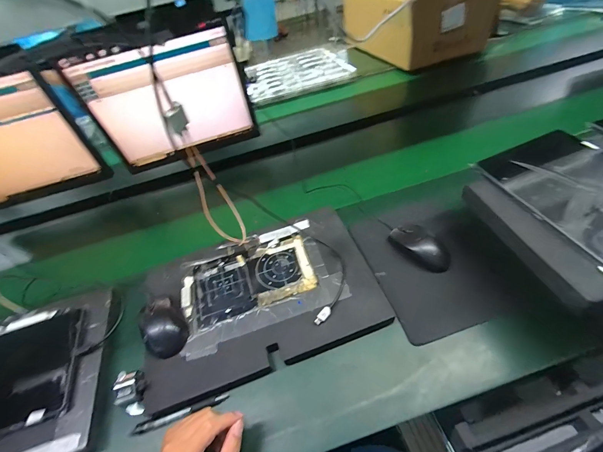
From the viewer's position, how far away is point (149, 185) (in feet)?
2.583

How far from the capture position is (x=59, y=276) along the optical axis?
1.796 feet

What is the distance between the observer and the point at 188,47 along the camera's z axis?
62.9 centimetres

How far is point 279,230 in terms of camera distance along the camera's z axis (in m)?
0.586

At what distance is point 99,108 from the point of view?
60.3 centimetres

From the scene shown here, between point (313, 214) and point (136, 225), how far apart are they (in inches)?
20.47

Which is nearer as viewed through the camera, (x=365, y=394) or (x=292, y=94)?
(x=365, y=394)

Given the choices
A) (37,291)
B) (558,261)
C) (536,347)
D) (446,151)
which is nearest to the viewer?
(558,261)

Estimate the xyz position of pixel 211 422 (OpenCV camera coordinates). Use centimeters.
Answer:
(-10.3, 22.4, 33.2)

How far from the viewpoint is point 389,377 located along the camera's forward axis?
0.417 metres

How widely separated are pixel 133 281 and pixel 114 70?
42.9cm

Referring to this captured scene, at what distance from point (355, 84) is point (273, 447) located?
1.099 meters

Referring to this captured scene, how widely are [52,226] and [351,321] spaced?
731 millimetres

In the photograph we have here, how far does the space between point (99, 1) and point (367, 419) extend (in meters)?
0.591

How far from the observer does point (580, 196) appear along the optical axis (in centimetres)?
39.9

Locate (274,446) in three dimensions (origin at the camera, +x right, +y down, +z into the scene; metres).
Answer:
(-0.036, 0.293, 0.388)

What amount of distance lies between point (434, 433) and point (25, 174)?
1156 mm

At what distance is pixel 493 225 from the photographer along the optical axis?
43.5 cm

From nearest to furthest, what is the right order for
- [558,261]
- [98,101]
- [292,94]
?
[558,261], [98,101], [292,94]

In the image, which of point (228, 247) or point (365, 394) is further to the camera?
point (228, 247)

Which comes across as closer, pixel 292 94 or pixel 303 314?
pixel 303 314

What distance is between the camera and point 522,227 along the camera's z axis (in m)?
0.403

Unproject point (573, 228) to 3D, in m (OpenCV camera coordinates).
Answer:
(0.349, 0.004, 0.375)
